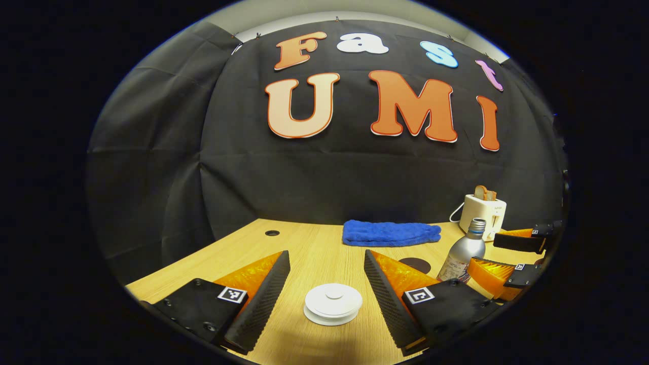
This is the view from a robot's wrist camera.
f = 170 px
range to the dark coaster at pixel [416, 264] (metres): 0.336
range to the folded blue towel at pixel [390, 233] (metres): 0.506
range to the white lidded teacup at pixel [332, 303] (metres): 0.170
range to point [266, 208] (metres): 0.703
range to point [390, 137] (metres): 0.538
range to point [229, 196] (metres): 0.662
